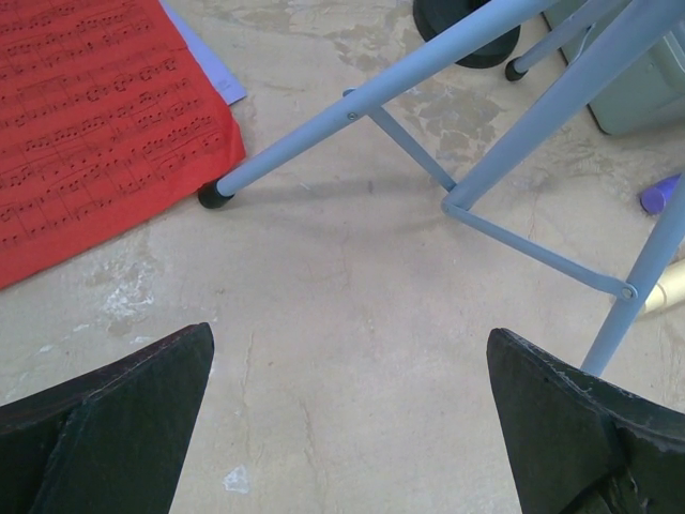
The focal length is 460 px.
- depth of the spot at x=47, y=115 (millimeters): 345
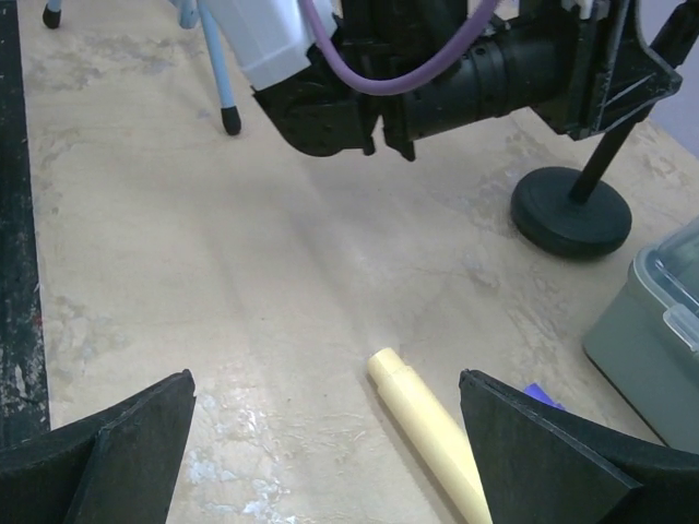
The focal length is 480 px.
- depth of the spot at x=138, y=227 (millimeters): 421
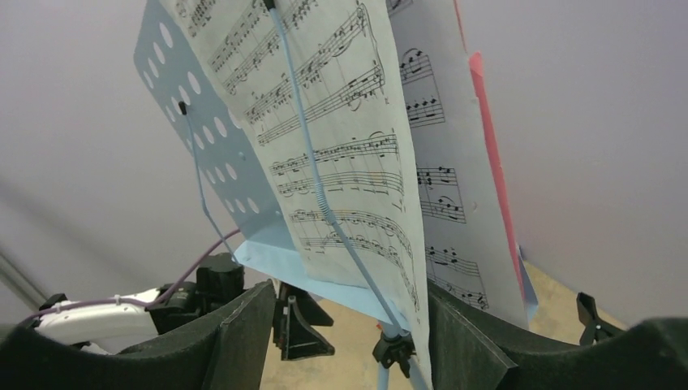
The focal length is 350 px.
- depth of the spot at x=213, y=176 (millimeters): 428
